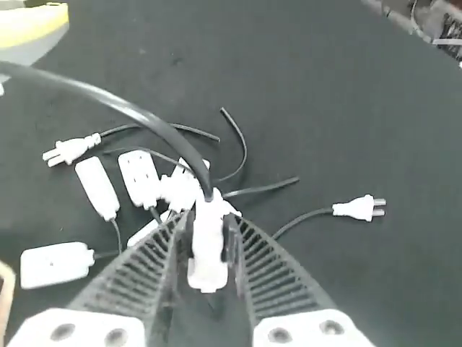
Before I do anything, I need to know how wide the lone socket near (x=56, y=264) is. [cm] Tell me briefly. It measures about 3.3 centimetres.
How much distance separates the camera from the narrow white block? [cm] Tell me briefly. It's 30.5 centimetres away.
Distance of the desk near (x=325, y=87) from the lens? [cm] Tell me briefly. Roughly 38.2 centimetres from the viewpoint.
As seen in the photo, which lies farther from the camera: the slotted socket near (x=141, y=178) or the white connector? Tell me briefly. I'd go with the slotted socket.
